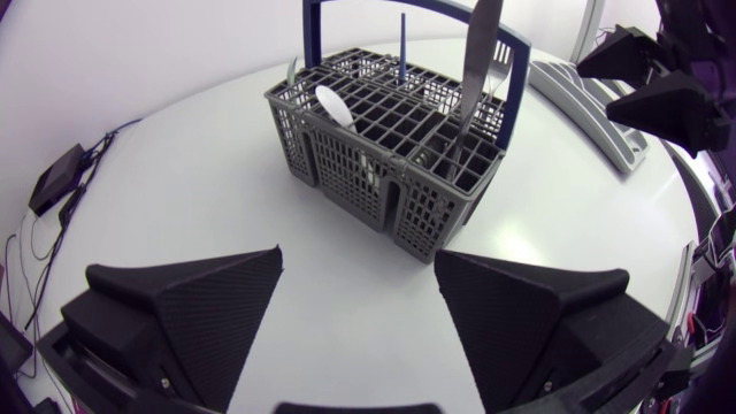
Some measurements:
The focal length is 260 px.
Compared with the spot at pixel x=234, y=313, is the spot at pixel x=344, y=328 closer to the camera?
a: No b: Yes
a
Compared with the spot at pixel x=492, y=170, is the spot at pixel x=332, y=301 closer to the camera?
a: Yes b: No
b
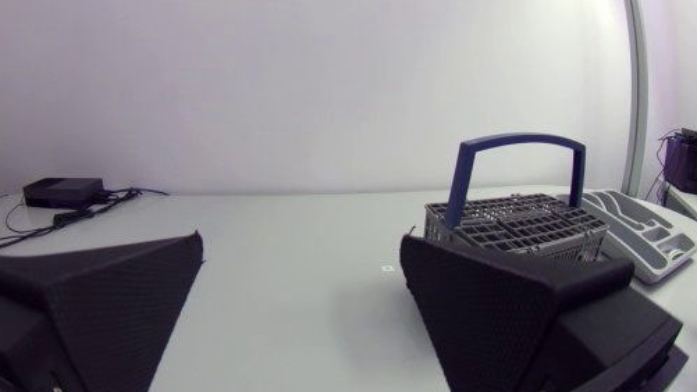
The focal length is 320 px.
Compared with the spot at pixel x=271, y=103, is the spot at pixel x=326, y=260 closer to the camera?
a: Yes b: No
a
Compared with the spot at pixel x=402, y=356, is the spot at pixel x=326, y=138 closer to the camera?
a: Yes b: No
b
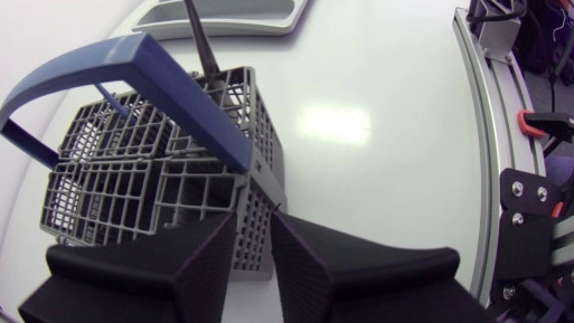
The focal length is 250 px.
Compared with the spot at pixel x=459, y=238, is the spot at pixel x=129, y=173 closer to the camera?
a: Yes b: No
a
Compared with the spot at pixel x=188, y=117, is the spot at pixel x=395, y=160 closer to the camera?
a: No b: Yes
a
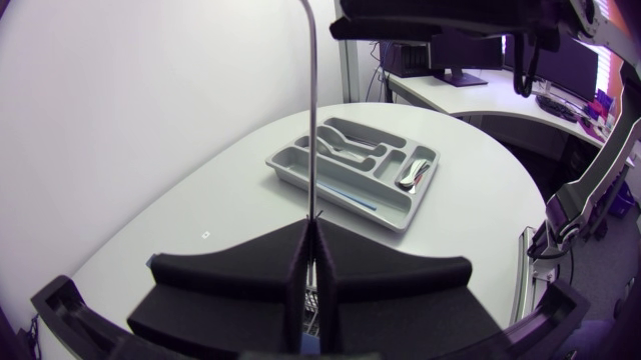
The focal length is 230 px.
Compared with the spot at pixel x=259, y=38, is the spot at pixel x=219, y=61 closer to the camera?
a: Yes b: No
a
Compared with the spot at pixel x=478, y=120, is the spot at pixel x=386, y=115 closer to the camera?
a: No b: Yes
b
